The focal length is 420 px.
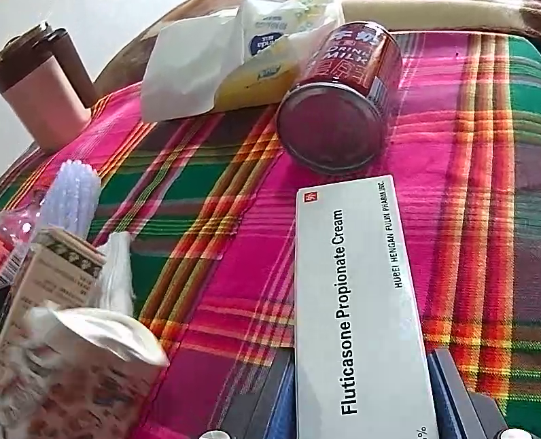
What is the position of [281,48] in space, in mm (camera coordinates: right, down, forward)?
(3, -105, 244)

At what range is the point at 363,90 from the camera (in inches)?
6.79

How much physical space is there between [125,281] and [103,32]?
4.866 ft

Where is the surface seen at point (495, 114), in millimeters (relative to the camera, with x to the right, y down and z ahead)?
(114, -58, 192)

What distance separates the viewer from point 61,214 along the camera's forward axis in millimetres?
209

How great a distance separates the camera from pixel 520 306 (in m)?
0.12

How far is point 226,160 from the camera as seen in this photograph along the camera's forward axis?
0.25 m

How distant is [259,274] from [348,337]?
72 millimetres

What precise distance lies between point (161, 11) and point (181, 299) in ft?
5.49

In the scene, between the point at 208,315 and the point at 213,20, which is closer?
the point at 208,315

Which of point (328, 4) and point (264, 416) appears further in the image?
point (328, 4)

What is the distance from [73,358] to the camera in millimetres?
115

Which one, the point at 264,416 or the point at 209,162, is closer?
the point at 264,416

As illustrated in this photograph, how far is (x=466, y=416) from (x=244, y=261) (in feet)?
0.40

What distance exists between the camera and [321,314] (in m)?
0.12

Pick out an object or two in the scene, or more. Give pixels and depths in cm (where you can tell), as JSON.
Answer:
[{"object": "crumpled paper cup", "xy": [76, 392]}, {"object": "red can", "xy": [341, 107], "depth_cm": 17.6}]

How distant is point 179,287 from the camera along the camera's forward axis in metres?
0.19

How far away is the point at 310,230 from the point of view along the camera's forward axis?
139mm
